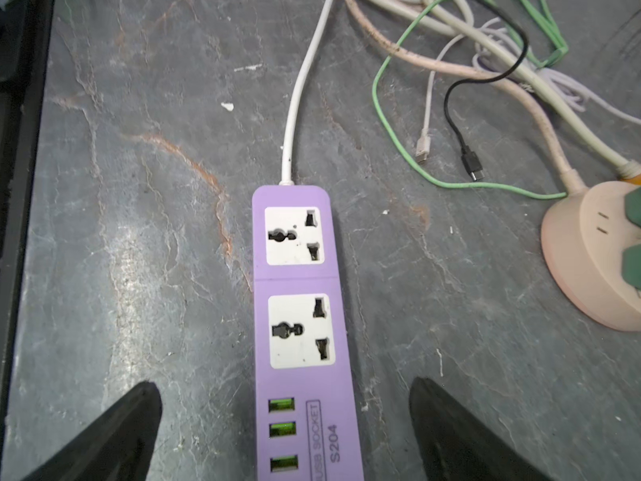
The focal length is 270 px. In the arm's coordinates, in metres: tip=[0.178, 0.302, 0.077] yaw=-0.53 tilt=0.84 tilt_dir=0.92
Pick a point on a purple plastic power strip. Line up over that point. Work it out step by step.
Purple plastic power strip: at (323, 443)
Where the gripper would land: (269, 379)
Gap right in the picture ≈ 0.027 m
Gap up in the picture ≈ -0.026 m
Picture right, in the arm's axes = (cos(yaw), sin(yaw)) = (cos(-0.53), sin(-0.53)) = (0.863, -0.506)
Picture up, in the arm's axes = (-sin(yaw), cos(yaw)) = (0.506, 0.863)
Move = gap right × picture right + gap up × picture up = 0.027 × (0.863, -0.506) + (-0.026) × (0.506, 0.863) = (0.010, -0.036) m
New position = tip + move = (0.178, 0.302) + (0.010, -0.036) = (0.188, 0.266) m
Length of the move = √(0.010² + (-0.036)²) = 0.037 m
Already lined up (within 0.02 m)? 0.037 ≥ 0.02, so no
